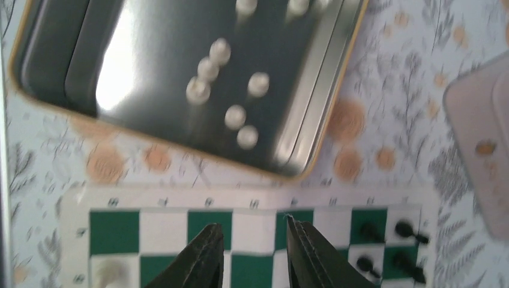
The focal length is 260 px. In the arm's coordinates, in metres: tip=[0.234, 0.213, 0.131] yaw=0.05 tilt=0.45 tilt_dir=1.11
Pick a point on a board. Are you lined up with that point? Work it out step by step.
Board: pixel (128, 225)
Spot straight below the gripper: (228, 179)
Gap right in the picture ≈ -0.081 m
Gap up in the picture ≈ -0.033 m
Picture right, in the arm's axes = (cos(yaw), sin(yaw)) = (cos(0.05), sin(0.05)) = (0.999, 0.050)
Picture up, in the arm's axes = (-sin(yaw), cos(yaw)) = (-0.050, 0.999)
Move = gap right × picture right + gap up × picture up = -0.081 × (0.999, 0.050) + (-0.033) × (-0.050, 0.999) = (-0.079, -0.037) m
Target = tip + move = (0.234, 0.213) + (-0.079, -0.037) = (0.155, 0.176) m
Length of the move = √((-0.079)² + (-0.037)²) = 0.087 m
Lined up (within 0.02 m)? 0.087 ≥ 0.02, so no
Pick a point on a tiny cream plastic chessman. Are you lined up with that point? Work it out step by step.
Tiny cream plastic chessman: pixel (236, 113)
Spot straight below the gripper: (228, 179)
Gap right in the picture ≈ 0.006 m
Gap up in the picture ≈ 0.055 m
Picture right, in the arm's axes = (cos(yaw), sin(yaw)) = (cos(0.05), sin(0.05)) = (0.999, 0.050)
Picture up, in the arm's axes = (-sin(yaw), cos(yaw)) = (-0.050, 0.999)
Move = gap right × picture right + gap up × picture up = 0.006 × (0.999, 0.050) + 0.055 × (-0.050, 0.999) = (0.003, 0.055) m
Target = tip + move = (0.234, 0.213) + (0.003, 0.055) = (0.237, 0.268) m
Length of the move = √(0.003² + 0.055²) = 0.055 m
Lined up (within 0.02 m)? 0.055 ≥ 0.02, so no
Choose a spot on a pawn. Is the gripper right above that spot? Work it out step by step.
Pawn: pixel (403, 229)
Spot straight below the gripper: (228, 179)
Gap right in the picture ≈ 0.165 m
Gap up in the picture ≈ -0.054 m
Picture right, in the arm's axes = (cos(yaw), sin(yaw)) = (cos(0.05), sin(0.05)) = (0.999, 0.050)
Picture up, in the arm's axes = (-sin(yaw), cos(yaw)) = (-0.050, 0.999)
Move = gap right × picture right + gap up × picture up = 0.165 × (0.999, 0.050) + (-0.054) × (-0.050, 0.999) = (0.168, -0.046) m
Target = tip + move = (0.234, 0.213) + (0.168, -0.046) = (0.402, 0.167) m
Length of the move = √(0.168² + (-0.046)²) = 0.174 m
Lined up (within 0.02 m)? 0.174 ≥ 0.02, so no
